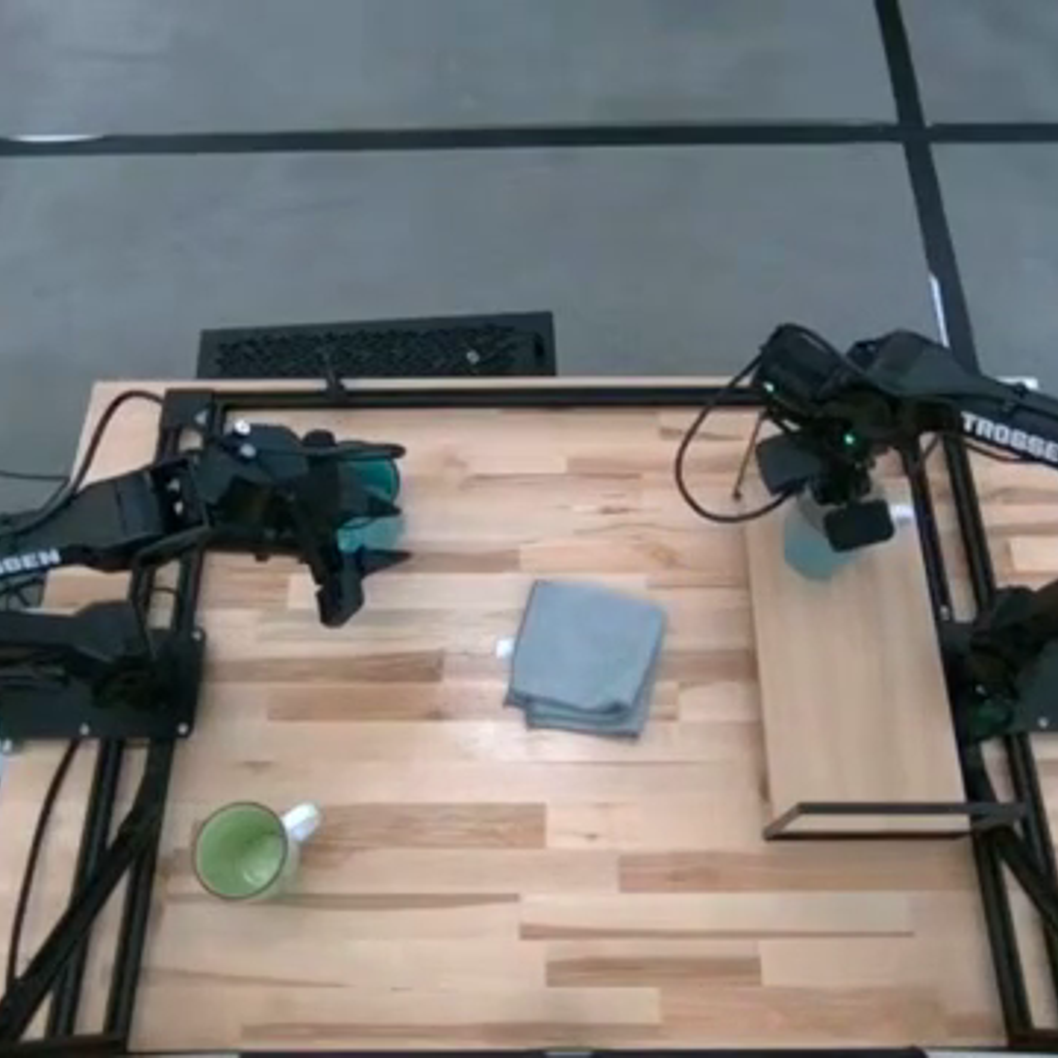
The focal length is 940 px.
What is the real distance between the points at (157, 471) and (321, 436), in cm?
16.0
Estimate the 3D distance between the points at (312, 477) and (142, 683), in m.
0.303
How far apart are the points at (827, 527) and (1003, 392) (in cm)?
23.4
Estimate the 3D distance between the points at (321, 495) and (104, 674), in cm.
30.1
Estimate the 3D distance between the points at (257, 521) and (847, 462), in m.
0.536
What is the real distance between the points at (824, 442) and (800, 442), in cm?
2.7
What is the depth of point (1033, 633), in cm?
87.4
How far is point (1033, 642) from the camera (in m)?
0.878
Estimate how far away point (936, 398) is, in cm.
72.6
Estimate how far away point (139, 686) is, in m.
0.937
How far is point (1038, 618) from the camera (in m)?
0.852
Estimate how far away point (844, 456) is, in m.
0.860
